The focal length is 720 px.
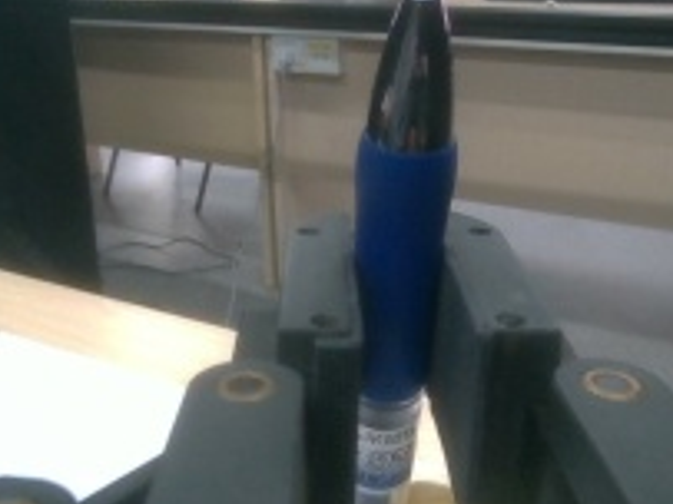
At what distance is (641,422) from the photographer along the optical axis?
0.066m

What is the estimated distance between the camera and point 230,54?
5.587ft

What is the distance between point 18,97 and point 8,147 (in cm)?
10.0

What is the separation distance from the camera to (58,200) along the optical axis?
1432 mm

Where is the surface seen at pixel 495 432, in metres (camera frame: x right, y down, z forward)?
(0.017, 0.019, 0.078)

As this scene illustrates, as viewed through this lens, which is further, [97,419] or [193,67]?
[193,67]

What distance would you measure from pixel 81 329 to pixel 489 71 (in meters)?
1.207

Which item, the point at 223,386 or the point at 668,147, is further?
the point at 668,147

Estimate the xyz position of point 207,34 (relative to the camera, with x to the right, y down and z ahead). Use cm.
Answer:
(-30.7, -51.7, 168.8)

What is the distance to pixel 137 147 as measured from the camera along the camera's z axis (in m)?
1.968

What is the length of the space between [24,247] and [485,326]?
151.1 cm

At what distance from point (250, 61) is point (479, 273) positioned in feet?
5.517

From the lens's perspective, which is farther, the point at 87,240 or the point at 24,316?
the point at 87,240

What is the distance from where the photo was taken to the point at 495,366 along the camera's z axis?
0.246ft

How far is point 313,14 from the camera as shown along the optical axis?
1.241 metres

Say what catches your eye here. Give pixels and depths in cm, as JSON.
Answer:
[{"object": "blue pen", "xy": [402, 223], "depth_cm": 8.7}]

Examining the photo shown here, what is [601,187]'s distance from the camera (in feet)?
5.153

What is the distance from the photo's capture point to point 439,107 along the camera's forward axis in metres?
0.083
